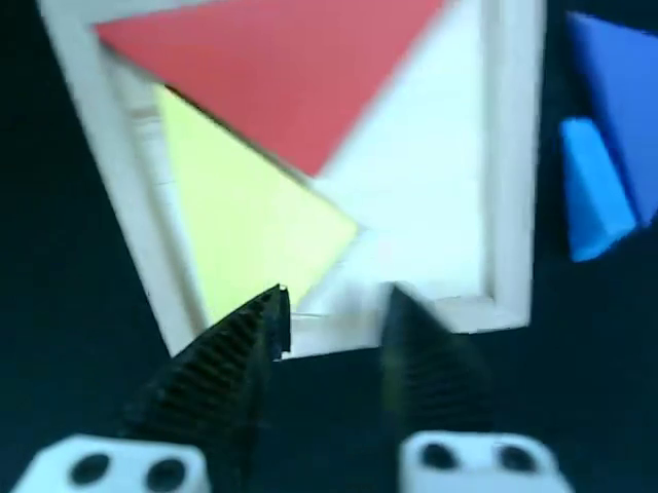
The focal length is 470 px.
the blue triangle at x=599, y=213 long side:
3.9 cm.
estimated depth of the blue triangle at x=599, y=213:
14.0 cm.
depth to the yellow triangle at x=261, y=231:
15.3 cm.
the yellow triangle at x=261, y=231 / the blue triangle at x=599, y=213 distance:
10.4 cm.
